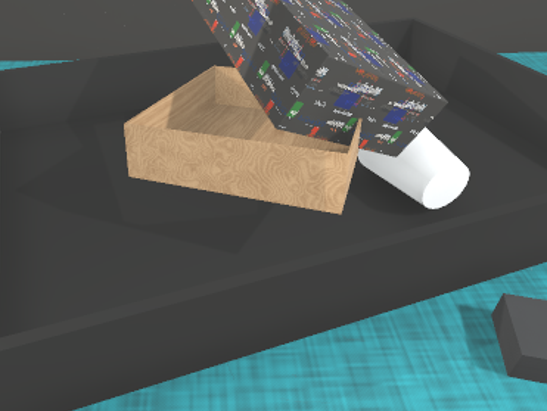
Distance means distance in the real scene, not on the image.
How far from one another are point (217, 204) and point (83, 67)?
0.825 ft

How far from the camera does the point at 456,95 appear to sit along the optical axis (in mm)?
674

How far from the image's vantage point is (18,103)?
52.9 centimetres

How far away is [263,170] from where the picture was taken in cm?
34.3

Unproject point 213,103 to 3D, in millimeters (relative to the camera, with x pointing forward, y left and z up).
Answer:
(536, 71, 117)

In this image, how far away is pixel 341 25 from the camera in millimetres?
419

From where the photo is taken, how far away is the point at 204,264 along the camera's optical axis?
392 millimetres

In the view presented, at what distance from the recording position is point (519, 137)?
23.61 inches

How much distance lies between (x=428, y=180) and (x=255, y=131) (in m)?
0.16

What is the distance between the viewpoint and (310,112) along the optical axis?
0.36 metres

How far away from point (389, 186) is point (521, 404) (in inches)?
9.19

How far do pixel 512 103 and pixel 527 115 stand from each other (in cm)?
2.4

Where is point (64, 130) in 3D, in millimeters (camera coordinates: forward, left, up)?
(549, 257, 92)

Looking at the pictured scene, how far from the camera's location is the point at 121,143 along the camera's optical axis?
534mm

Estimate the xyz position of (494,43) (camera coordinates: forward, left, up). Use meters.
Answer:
(0.863, -0.372, 0.277)

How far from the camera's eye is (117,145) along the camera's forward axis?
1.740 ft
